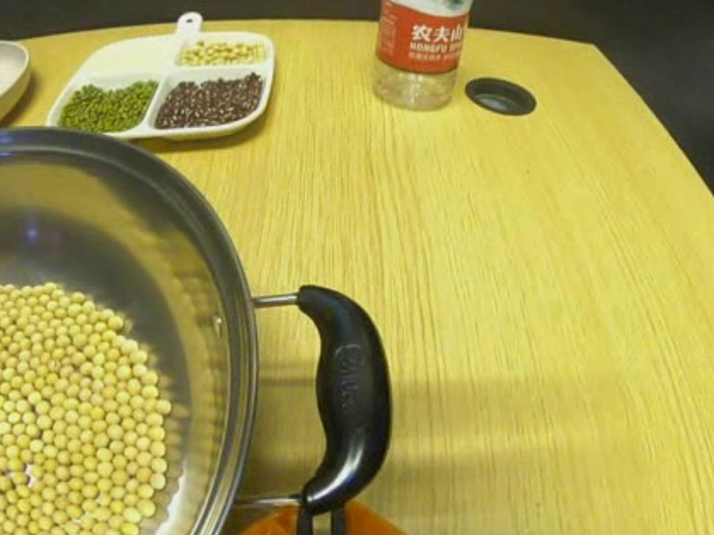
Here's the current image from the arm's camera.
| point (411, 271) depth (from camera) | 27.1 centimetres |
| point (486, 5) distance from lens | 46.5 centimetres |
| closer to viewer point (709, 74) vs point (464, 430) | Point (464, 430) |
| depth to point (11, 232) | 21.9 centimetres |
